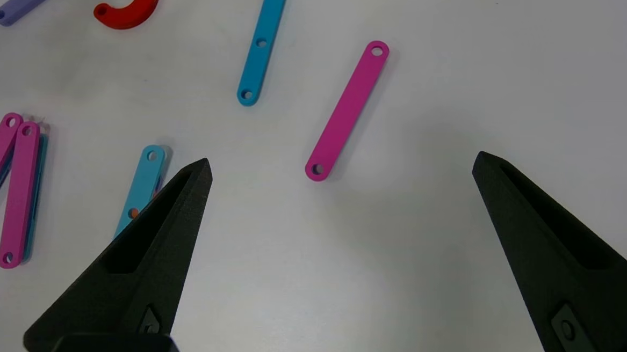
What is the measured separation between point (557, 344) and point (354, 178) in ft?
0.679

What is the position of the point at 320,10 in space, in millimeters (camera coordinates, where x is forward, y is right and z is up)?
(320, 6, 151)

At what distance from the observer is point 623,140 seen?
0.266 metres

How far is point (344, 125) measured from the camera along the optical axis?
0.281 m

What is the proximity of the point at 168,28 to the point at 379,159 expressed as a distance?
236 mm

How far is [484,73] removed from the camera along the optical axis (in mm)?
290

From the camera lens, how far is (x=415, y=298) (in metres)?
0.258

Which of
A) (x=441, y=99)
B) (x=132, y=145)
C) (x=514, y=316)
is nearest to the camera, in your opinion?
(x=514, y=316)

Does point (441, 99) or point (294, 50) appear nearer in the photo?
point (441, 99)

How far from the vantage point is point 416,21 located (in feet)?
1.006

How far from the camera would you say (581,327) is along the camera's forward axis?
0.239 feet

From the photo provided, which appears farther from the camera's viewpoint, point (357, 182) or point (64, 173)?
point (64, 173)

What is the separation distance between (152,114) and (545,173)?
0.333 meters

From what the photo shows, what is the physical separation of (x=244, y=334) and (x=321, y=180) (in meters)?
0.133

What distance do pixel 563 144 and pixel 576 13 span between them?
11.7 centimetres

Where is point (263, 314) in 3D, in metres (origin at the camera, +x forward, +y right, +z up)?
(0.268, -0.039, -0.107)

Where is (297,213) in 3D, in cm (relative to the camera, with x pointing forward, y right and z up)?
(28.3, -1.2, -3.1)

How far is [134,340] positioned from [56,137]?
339mm

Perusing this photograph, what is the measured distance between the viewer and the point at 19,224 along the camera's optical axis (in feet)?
0.973

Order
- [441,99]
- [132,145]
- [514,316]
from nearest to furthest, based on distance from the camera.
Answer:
1. [514,316]
2. [441,99]
3. [132,145]

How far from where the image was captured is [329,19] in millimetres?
317

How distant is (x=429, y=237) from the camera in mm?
267

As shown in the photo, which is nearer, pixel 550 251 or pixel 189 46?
pixel 550 251
